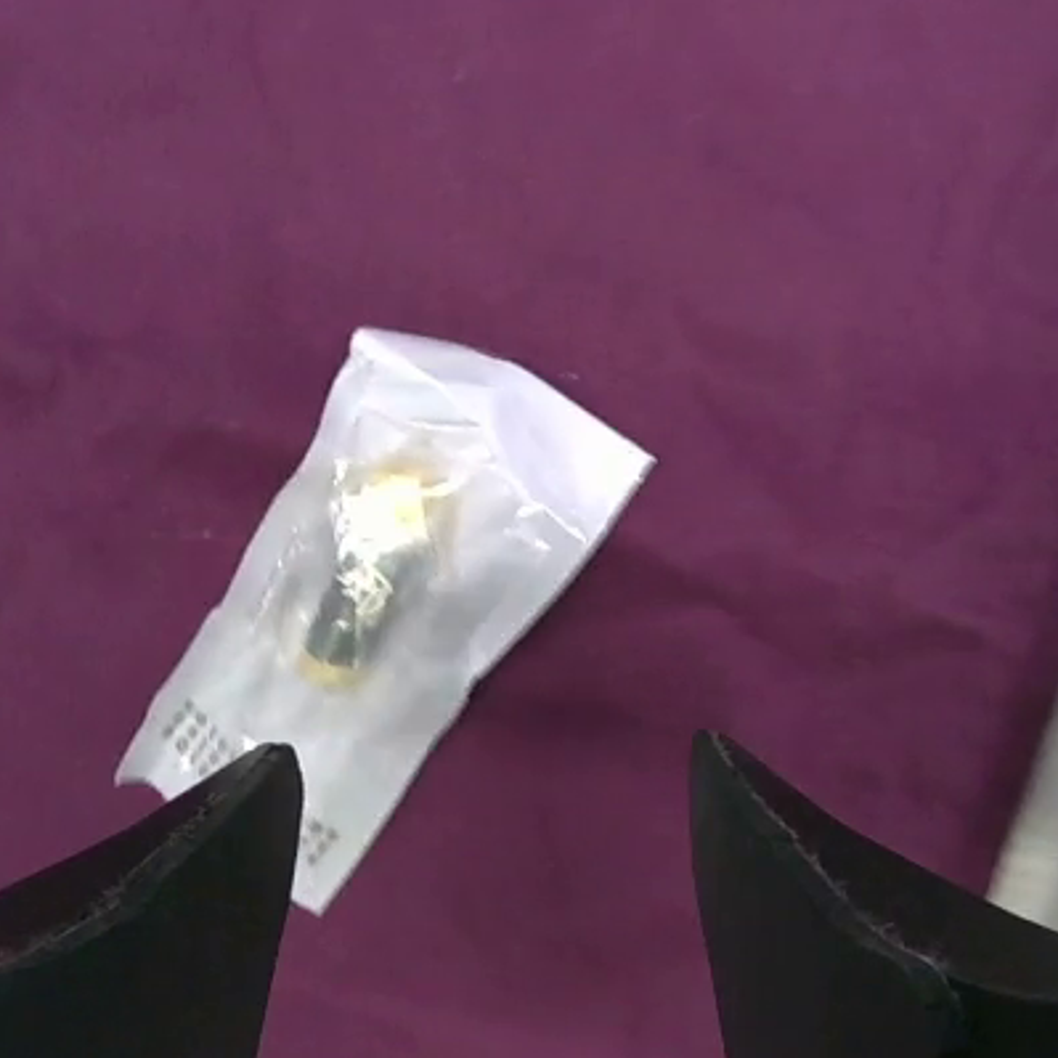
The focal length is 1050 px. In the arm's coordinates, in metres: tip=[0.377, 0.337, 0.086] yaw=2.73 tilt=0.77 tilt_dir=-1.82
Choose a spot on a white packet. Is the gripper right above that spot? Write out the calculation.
White packet: pixel (454, 491)
Going straight down, the gripper lands at: (541, 703)
Gap right in the image ≈ -0.014 m
Gap up in the image ≈ 0.039 m
Image right, in the arm's axes = (cos(yaw), sin(yaw)) = (cos(2.73), sin(2.73)) = (-0.916, 0.400)
Image up, in the arm's axes = (-sin(yaw), cos(yaw)) = (-0.400, -0.916)
Move = gap right · image right + gap up · image up = -0.014 · (-0.916, 0.400) + 0.039 · (-0.400, -0.916) = (-0.003, -0.041) m
New position = tip + move = (0.377, 0.337) + (-0.003, -0.041) = (0.374, 0.296) m
Distance to move = √((-0.003)² + (-0.041)²) = 0.041 m
Lined up (within 0.02 m)? 0.041 ≥ 0.02, so no
